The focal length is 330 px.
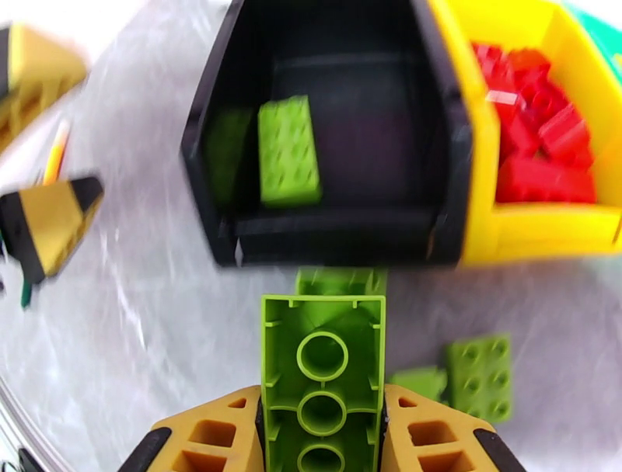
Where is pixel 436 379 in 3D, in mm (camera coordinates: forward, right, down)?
(135, 55, 65)

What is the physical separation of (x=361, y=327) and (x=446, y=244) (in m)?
0.07

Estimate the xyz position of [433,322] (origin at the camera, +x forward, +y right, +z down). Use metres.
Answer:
(0.164, 0.061, 0.045)

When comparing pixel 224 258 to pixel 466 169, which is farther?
pixel 224 258

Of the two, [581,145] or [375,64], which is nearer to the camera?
[581,145]

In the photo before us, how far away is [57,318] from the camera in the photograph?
0.659ft

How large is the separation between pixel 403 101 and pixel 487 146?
109 millimetres

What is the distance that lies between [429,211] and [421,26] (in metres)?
0.09

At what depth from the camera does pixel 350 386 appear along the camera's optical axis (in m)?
0.08

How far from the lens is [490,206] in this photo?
4.86 inches

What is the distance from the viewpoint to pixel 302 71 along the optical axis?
0.23 metres

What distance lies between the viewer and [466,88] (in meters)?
0.11

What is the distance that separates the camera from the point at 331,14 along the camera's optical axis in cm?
18.5

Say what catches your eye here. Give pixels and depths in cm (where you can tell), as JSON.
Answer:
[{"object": "black bin", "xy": [334, 234], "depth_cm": 14.4}, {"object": "green bin", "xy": [602, 26]}, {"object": "counter", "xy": [139, 334], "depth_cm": 18.6}]

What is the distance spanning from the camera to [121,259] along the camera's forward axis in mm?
206

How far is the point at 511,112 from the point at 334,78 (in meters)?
0.13

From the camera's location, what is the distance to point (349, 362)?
8.6 centimetres

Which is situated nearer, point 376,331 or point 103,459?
point 376,331
